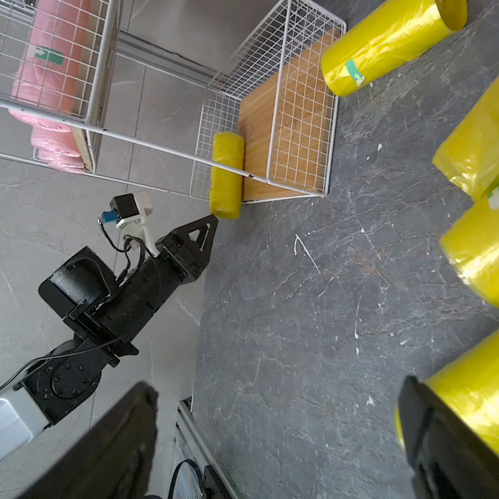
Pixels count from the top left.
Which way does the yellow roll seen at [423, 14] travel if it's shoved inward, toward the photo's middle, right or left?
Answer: left
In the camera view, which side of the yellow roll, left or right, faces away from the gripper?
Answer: right
